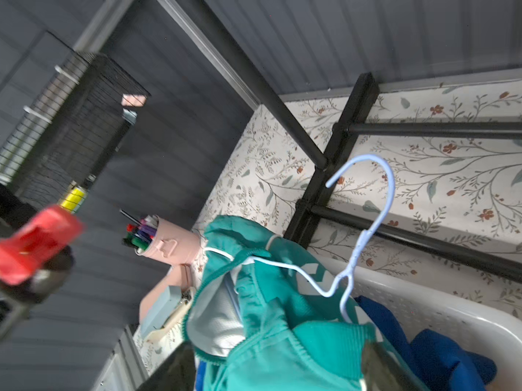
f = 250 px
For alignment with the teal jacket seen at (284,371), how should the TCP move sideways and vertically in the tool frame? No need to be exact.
0.00 m right, then 0.08 m down
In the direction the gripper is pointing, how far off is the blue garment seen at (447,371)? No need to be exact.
0.05 m
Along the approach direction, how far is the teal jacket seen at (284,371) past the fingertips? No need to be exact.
0.05 m
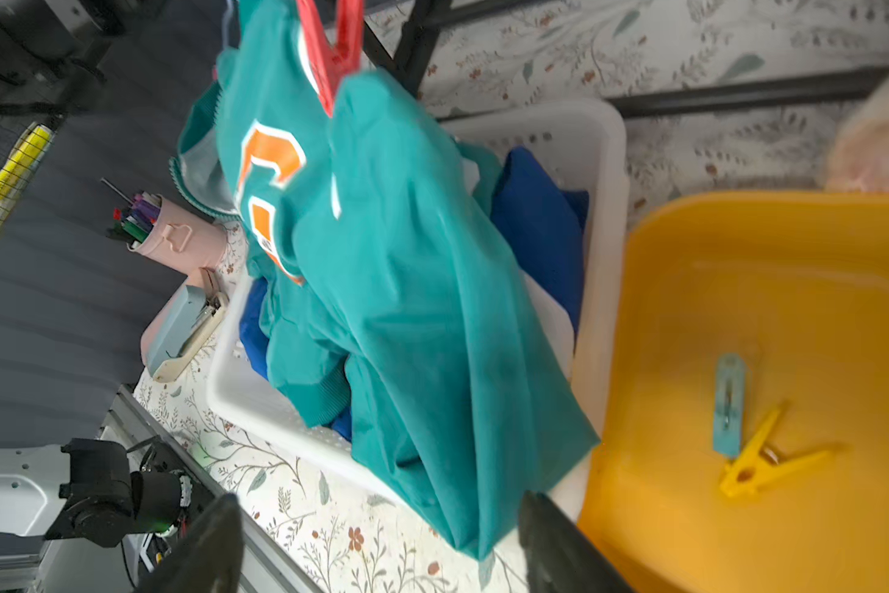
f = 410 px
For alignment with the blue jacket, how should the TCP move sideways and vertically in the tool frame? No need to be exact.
0.09 m right, then 0.01 m up
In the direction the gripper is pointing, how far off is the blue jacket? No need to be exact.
0.17 m
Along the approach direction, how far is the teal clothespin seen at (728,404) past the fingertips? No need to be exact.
0.13 m
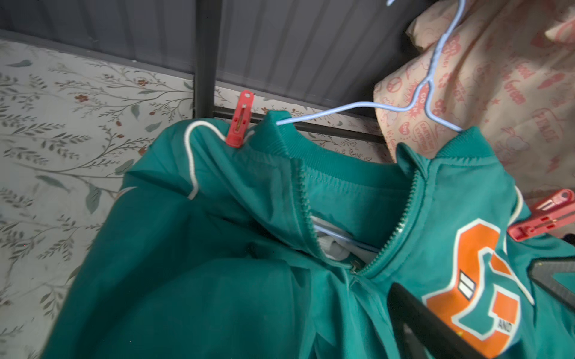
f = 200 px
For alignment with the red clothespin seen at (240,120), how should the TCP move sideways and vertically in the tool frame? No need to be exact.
0.04 m left, then 0.05 m up
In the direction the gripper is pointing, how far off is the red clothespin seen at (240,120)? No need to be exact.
0.12 m
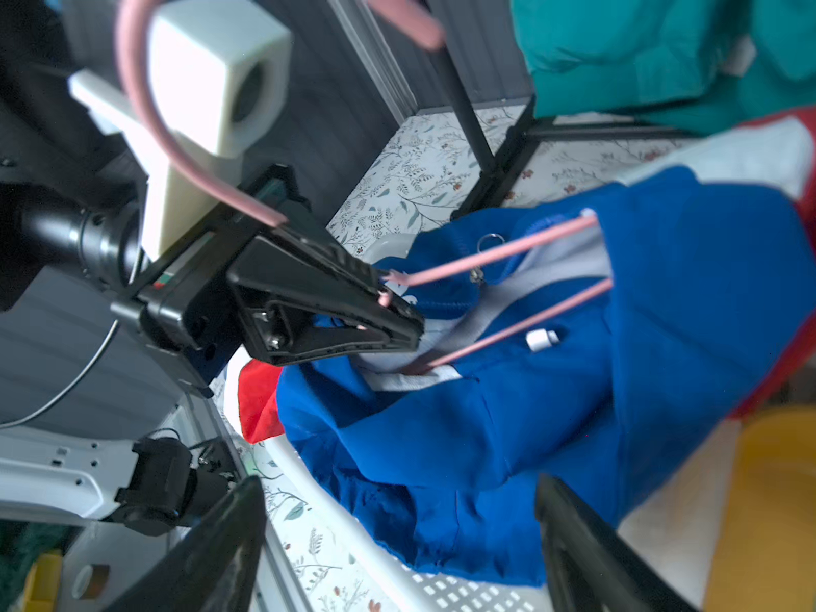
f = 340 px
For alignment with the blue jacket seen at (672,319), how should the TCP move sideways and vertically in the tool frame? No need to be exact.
0.10 m right, then 0.03 m up
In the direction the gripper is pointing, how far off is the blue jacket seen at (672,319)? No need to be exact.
0.05 m
